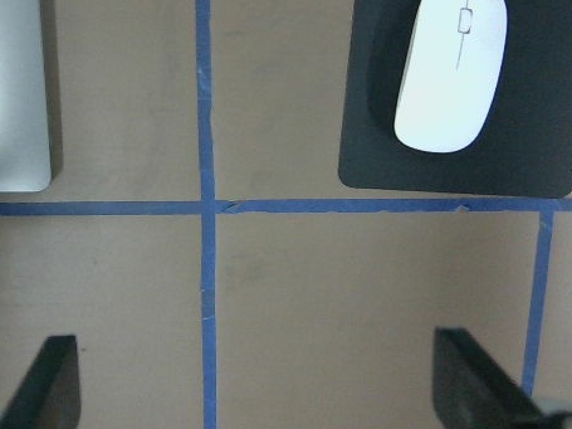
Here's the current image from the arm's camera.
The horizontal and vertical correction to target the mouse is 14.0cm right and 8.2cm up.
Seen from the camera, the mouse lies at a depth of 36.4cm.
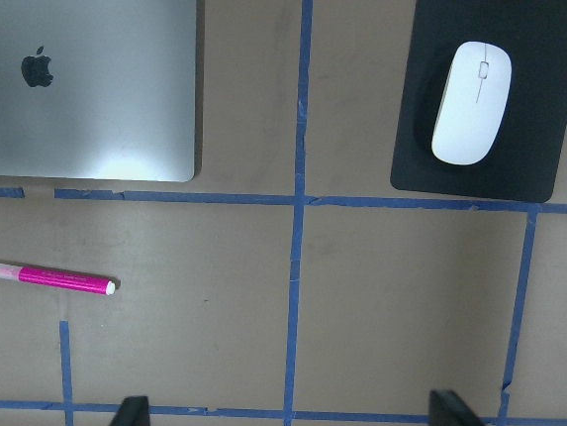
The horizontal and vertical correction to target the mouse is 19.2cm right and 15.8cm up.
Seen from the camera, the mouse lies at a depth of 42.4cm.
